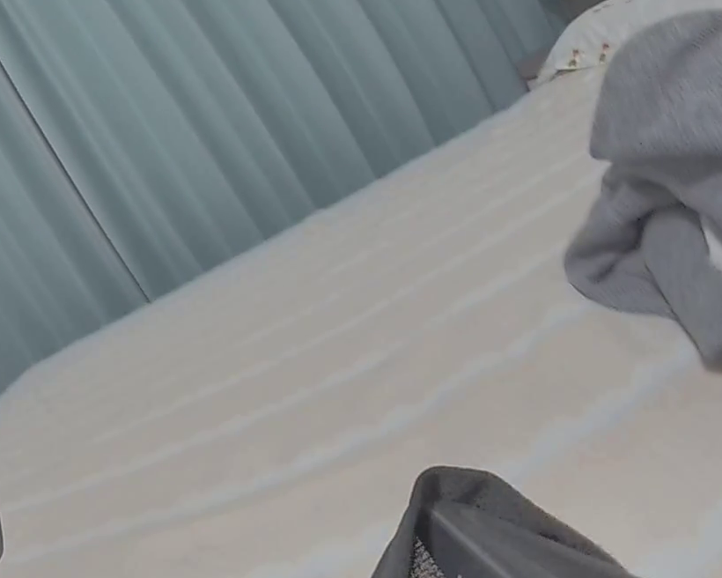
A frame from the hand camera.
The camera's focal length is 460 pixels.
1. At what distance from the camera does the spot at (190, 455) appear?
~12 in
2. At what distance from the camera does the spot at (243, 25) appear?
~44 in
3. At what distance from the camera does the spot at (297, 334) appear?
~18 in
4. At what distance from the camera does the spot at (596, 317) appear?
~10 in
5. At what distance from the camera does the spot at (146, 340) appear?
~28 in
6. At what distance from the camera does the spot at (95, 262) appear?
~49 in
